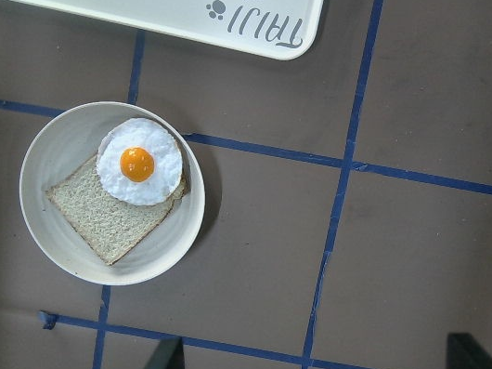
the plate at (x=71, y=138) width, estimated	0.198 m
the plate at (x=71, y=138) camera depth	0.472 m
